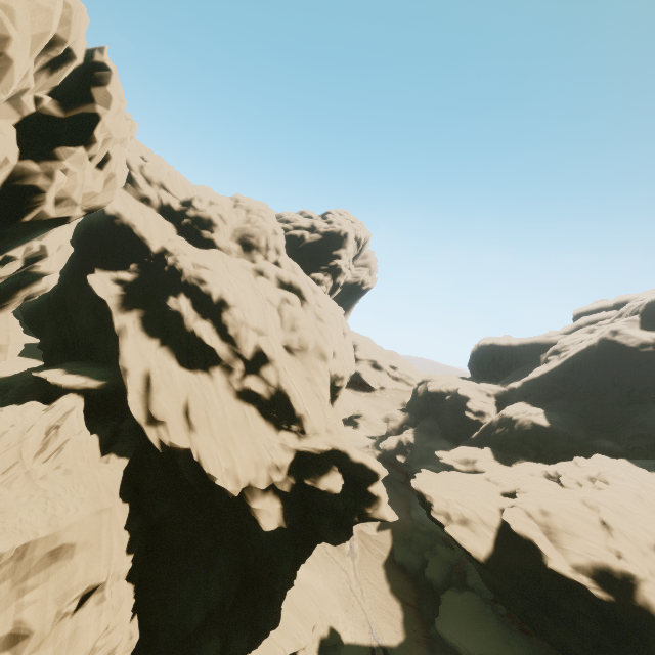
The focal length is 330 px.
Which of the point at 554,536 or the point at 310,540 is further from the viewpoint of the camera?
the point at 554,536

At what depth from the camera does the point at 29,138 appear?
14.5 meters

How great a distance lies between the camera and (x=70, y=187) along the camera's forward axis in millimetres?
15070

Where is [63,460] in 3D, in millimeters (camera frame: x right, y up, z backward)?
(-13667, -6873, -16984)

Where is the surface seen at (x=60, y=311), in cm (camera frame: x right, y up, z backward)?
(-2352, 140, -2889)

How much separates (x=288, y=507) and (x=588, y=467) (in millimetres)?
37842

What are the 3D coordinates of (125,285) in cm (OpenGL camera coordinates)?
(-1776, 373, -2878)

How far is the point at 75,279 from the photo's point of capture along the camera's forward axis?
28.9 m

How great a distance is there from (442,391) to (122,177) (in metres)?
69.3

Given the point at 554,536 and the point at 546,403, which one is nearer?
the point at 554,536

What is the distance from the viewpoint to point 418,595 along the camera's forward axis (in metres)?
40.7

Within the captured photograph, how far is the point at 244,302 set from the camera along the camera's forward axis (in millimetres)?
29516

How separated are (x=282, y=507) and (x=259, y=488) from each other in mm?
2278

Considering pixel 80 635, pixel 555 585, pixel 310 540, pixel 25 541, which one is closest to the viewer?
pixel 25 541

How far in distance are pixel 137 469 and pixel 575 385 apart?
6658 centimetres

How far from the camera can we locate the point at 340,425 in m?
35.7

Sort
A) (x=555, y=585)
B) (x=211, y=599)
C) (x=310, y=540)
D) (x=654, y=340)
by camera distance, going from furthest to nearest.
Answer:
(x=654, y=340) → (x=555, y=585) → (x=310, y=540) → (x=211, y=599)

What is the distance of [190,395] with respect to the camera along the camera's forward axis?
23.5 metres

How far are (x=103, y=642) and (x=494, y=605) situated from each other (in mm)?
39306

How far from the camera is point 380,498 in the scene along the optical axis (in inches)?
1042

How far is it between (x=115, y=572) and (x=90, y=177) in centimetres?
1929

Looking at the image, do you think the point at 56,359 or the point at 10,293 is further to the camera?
the point at 56,359

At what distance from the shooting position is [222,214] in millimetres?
38125
